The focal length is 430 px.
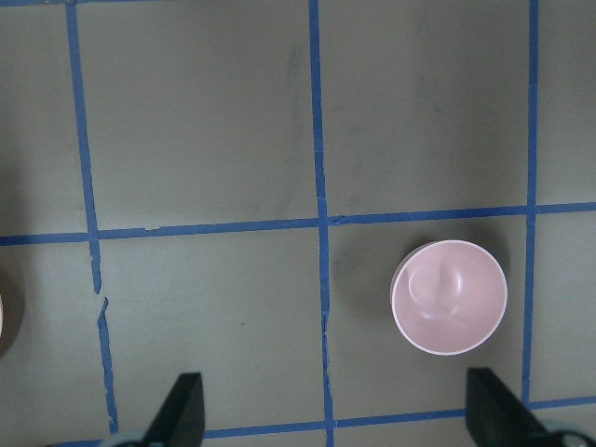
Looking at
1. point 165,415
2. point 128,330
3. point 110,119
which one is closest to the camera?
point 165,415

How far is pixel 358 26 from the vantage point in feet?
1.445

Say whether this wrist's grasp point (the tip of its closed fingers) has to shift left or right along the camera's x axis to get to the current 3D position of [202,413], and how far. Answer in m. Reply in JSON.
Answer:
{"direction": "left", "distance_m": 0.045}

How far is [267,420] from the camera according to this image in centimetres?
49.5

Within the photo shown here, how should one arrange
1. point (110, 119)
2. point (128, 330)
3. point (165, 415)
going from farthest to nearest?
point (128, 330)
point (110, 119)
point (165, 415)

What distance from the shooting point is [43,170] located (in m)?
0.439

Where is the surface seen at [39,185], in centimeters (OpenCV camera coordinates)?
(-26.5, -4.0, 44.1)

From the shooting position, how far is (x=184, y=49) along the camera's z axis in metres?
0.432

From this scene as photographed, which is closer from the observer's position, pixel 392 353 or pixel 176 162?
pixel 176 162

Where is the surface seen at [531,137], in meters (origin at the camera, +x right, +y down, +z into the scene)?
(0.253, -0.096, 0.470)

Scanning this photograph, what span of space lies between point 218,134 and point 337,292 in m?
0.213

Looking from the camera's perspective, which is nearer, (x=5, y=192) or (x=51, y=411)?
(x=5, y=192)

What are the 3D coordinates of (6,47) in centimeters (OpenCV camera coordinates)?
(-28.6, -17.3, 42.0)

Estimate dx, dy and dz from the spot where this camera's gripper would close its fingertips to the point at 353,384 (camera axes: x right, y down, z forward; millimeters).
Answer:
(50, 125, 336)

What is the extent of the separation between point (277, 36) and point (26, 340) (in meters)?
0.415

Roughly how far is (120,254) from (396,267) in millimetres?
299

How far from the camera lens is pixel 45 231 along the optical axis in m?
0.447

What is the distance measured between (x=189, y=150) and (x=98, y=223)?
123mm

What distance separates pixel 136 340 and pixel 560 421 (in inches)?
20.08

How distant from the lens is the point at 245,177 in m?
0.455

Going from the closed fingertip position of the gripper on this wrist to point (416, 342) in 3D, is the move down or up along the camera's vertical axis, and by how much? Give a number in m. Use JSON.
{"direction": "down", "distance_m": 0.063}

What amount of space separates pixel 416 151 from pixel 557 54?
0.182m

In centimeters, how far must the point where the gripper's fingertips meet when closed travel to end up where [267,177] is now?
31.8

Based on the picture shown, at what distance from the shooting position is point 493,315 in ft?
1.468

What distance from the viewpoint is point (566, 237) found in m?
0.490

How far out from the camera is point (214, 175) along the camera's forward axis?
17.80 inches

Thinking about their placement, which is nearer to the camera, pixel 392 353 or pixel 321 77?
pixel 321 77
